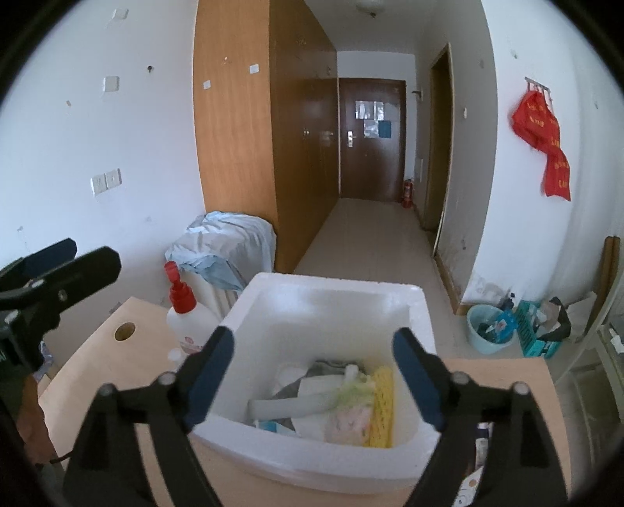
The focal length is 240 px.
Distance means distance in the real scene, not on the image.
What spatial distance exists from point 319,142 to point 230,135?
1.254m

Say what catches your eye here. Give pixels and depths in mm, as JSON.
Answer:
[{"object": "box", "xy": [332, 308], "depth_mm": 242}]

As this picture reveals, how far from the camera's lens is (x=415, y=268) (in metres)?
1.929

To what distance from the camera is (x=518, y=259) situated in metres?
1.079

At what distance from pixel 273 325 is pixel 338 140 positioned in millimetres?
3639

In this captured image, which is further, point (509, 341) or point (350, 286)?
point (509, 341)

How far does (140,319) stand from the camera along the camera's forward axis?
41.0 cm

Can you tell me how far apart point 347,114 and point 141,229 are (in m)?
3.257

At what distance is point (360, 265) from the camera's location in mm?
2020

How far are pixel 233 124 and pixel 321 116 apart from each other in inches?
52.78

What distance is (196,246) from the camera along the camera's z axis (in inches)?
49.64

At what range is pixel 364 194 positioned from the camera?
366.9 cm

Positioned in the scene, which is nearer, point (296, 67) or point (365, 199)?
point (296, 67)

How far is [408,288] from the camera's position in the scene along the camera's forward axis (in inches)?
8.79

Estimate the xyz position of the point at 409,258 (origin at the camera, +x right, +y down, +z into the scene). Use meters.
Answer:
(0.888, -0.067, 2.087)

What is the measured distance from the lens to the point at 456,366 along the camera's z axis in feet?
0.987

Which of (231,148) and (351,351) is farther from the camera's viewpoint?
(231,148)

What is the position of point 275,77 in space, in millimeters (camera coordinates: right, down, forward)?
(-231, -1153, 1114)
